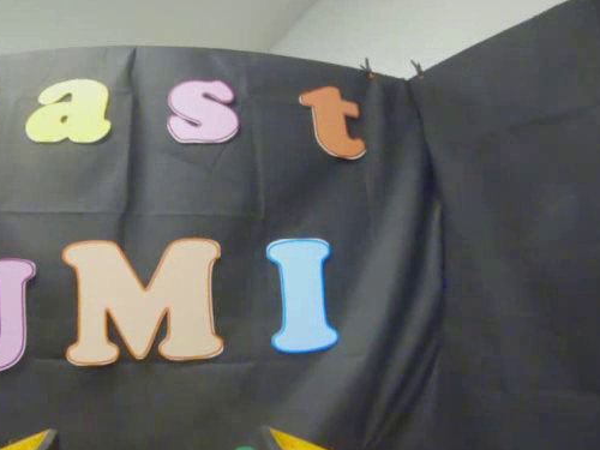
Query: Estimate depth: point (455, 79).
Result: Approximately 1.225 metres
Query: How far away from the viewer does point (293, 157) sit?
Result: Approximately 1.120 metres
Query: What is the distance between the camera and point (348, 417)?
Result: Approximately 0.909 metres
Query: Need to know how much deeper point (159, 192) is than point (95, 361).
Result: Approximately 0.205 metres
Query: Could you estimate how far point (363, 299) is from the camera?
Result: Approximately 1.039 metres
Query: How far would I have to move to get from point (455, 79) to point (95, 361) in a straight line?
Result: Approximately 1.472 metres
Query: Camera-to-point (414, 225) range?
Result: Approximately 1.155 metres
